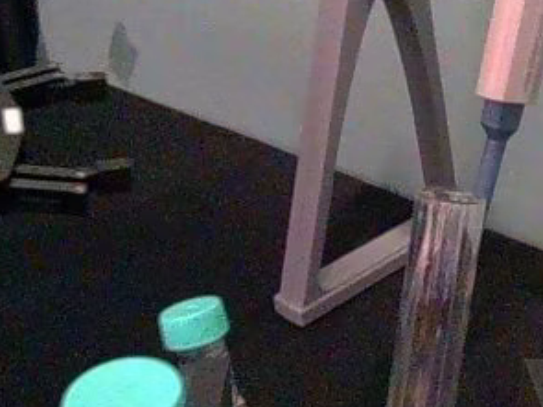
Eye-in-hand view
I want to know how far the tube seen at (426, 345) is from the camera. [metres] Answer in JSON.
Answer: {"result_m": 0.184}
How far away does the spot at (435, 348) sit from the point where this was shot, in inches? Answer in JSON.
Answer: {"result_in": 7.2}
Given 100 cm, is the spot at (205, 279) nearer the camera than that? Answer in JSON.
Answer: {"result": true}
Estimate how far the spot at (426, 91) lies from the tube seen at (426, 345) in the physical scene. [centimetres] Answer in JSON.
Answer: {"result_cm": 30.4}
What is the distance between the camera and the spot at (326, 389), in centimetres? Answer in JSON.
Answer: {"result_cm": 39.4}
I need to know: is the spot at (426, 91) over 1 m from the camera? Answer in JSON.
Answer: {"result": false}
